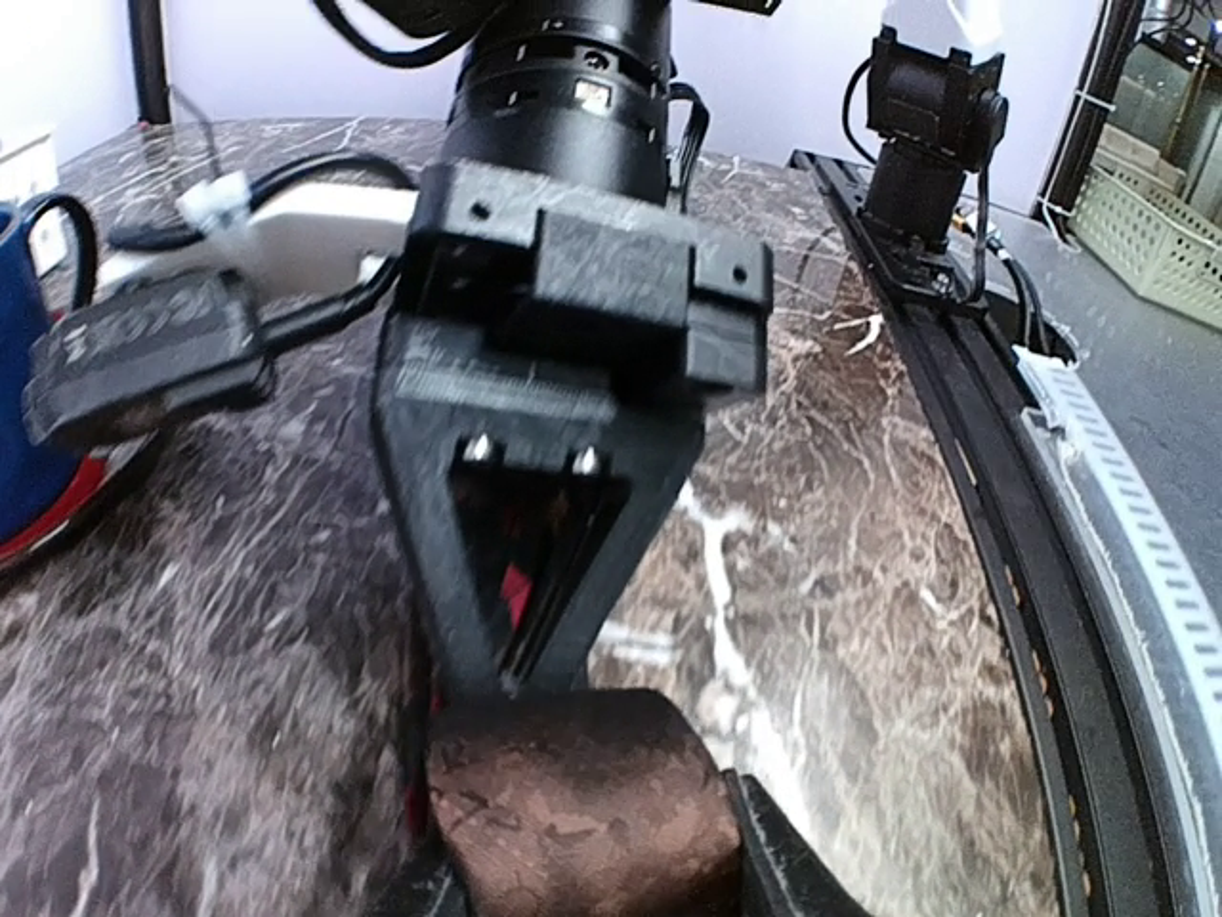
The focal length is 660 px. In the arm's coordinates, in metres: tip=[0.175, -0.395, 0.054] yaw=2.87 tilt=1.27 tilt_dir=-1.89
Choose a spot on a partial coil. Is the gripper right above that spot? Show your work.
Partial coil: pixel (583, 803)
Going straight down, the gripper lands at: (610, 808)
Error right in the picture ≈ -0.005 m
Error up in the picture ≈ -0.004 m
Picture right, in the arm's axes = (cos(yaw), sin(yaw)) = (cos(2.87), sin(2.87)) = (-0.963, 0.268)
Picture up, in the arm's axes = (-sin(yaw), cos(yaw)) = (-0.268, -0.963)
Move = error right · picture right + error up · picture up = -0.005 · (-0.963, 0.268) + (-0.004) · (-0.268, -0.963) = (0.006, 0.003) m
New position = tip + move = (0.175, -0.395) + (0.006, 0.003) = (0.181, -0.392) m
Distance to move = √(0.006² + 0.003²) = 0.007 m
Lined up (within 0.02 m)? 0.007 < 0.02, so yes
